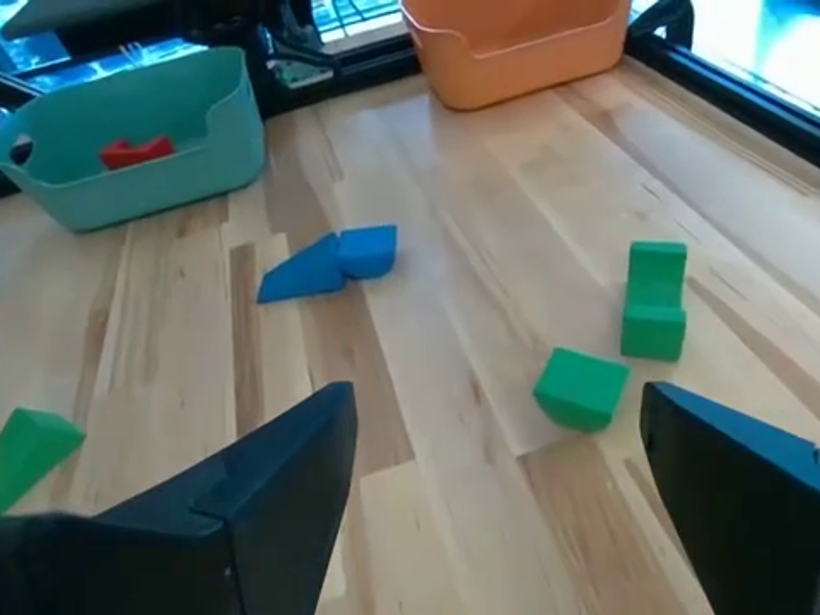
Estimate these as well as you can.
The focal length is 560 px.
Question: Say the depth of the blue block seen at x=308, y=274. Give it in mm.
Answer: 363 mm

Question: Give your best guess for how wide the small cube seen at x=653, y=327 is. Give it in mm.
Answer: 30 mm

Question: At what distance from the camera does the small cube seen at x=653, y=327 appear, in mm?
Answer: 271 mm

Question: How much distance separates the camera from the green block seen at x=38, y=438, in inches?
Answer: 11 in

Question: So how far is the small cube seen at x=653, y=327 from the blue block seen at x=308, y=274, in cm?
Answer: 22 cm

